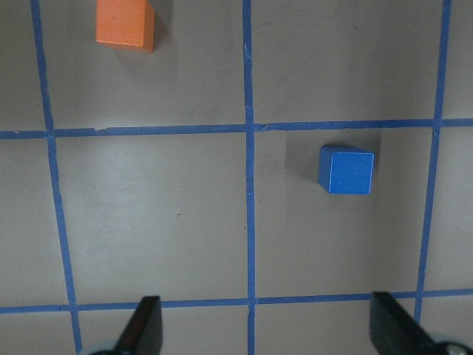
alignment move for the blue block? Right 10.9 cm / up 4.4 cm.
